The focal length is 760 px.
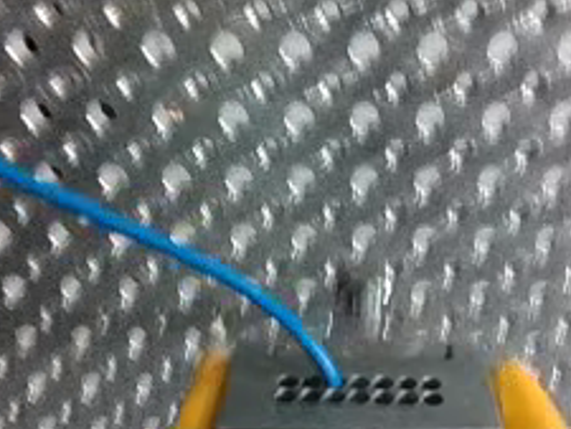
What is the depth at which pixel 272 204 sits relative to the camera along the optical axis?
24.8 centimetres

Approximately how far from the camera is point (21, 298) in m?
0.274

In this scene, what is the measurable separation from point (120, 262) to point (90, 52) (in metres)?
0.070

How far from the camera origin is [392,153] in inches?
9.30

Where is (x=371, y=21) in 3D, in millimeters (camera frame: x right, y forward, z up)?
(25, 222, 55)

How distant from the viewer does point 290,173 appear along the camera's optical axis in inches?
9.59

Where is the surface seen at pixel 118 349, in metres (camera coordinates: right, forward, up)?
(-0.060, 0.278, -0.048)

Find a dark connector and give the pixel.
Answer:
(361,387)

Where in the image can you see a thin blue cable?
[69,199]

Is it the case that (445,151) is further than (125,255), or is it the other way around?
(125,255)

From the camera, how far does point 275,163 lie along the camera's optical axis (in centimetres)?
24.3

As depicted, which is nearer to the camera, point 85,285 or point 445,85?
point 445,85

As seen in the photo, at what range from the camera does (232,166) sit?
245 millimetres

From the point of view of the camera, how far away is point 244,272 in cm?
26.0

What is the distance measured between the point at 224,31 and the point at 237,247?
0.070 metres

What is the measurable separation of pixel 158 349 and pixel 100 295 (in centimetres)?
2.8

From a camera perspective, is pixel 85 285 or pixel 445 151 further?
pixel 85 285

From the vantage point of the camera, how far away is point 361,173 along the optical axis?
0.789 feet

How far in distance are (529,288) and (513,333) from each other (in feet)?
0.062
